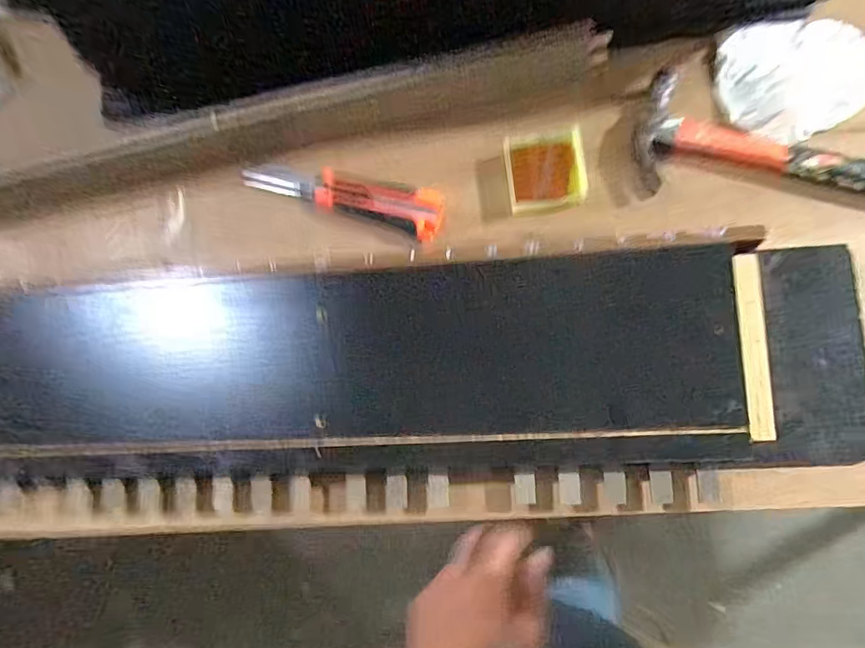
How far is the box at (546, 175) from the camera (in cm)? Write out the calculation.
Opposite edges: (506, 177), (585, 164)
True size across the view ≈ 7.4 cm
Size in pixels = √((585 − 506)² + (177 − 164)²) = 80 px
Focal length ≈ 520 px
Distance from the camera = focal length × true size / size in pixels = 520 × 7.4 / 80 = 48.1 cm
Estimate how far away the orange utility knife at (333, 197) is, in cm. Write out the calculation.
Opposite edges: (242, 170), (438, 234)
True size across the view ≈ 19.9 cm
Size in pixels = √((438 − 242)² + (234 − 170)²) = 206 px
Distance from the camera = focal length × true size / size in pixels = 520 × 19.9 / 206 = 50.2 cm
